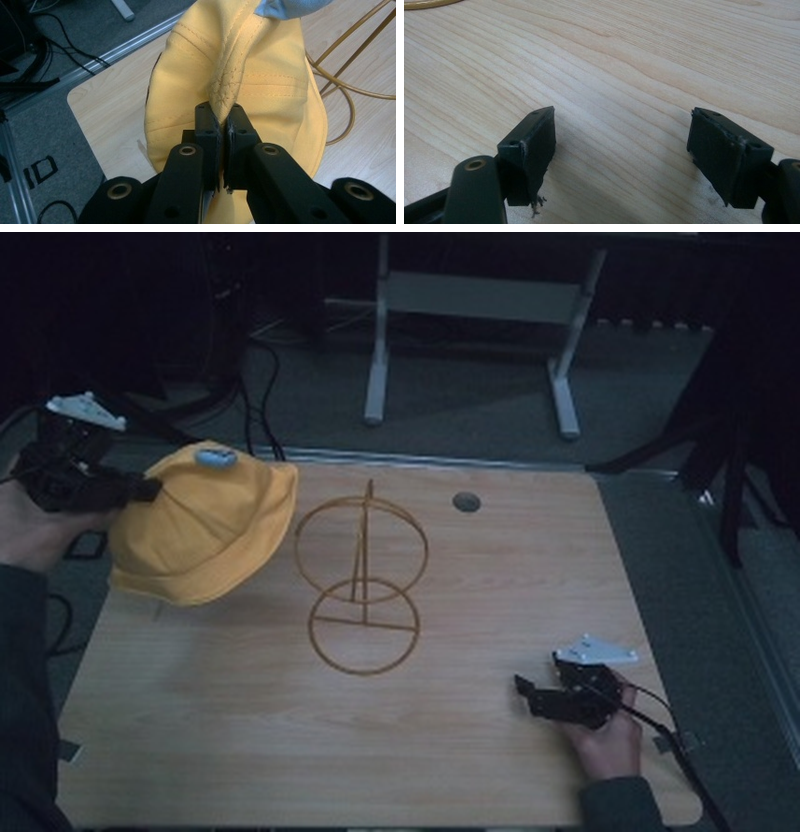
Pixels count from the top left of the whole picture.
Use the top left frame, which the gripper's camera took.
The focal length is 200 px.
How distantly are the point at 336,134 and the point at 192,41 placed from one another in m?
0.354

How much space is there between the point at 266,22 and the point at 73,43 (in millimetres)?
1503

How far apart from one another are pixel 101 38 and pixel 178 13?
1.706 feet

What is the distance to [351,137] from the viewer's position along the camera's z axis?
0.356m

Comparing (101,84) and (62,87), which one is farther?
(62,87)

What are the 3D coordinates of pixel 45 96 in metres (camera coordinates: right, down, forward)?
(-0.880, -0.088, 1.163)

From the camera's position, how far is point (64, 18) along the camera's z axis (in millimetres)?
1388

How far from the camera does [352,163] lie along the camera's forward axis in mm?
339

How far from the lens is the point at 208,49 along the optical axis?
0.126 meters

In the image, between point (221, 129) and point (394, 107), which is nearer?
point (221, 129)

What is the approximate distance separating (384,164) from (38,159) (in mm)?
1320

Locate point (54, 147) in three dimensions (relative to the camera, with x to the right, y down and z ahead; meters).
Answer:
(-0.737, 0.188, 1.039)

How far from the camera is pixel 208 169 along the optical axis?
0.272 ft

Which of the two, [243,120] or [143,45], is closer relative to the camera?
[243,120]

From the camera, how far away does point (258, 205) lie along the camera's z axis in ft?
0.228

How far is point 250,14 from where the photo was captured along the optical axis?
0.320 ft

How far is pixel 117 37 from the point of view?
1281 mm
